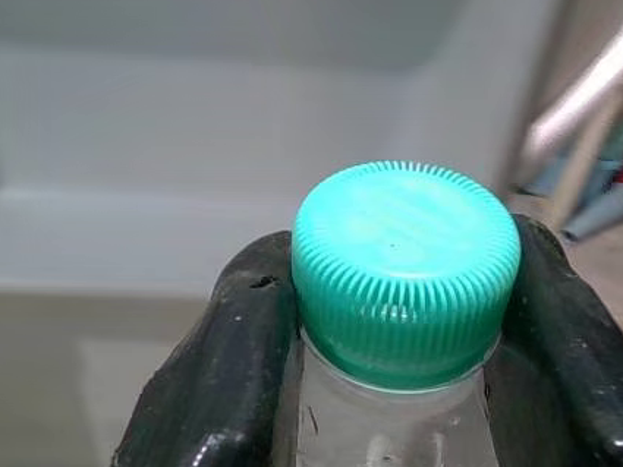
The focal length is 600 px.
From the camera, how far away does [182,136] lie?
313 mm

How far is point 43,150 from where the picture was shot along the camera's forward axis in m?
0.317

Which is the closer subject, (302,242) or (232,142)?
(302,242)

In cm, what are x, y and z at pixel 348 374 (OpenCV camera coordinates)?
(0.5, 1.9, 7.8)

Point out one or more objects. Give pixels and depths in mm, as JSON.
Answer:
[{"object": "green cap", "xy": [405, 253], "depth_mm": 74}]

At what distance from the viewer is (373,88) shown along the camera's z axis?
0.294 meters

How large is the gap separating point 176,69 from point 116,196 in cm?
8.3

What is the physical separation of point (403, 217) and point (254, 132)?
240mm

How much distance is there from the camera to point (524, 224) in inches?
3.39

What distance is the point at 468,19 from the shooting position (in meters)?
0.237

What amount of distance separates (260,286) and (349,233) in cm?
1.4

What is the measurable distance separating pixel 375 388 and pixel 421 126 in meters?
0.226

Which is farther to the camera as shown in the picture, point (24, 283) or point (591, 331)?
point (24, 283)

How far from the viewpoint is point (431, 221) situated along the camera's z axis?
0.261 ft

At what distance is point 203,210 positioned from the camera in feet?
1.076

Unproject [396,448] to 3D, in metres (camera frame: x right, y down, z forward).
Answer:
(0.013, 0.034, 0.091)

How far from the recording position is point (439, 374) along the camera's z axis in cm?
7.6
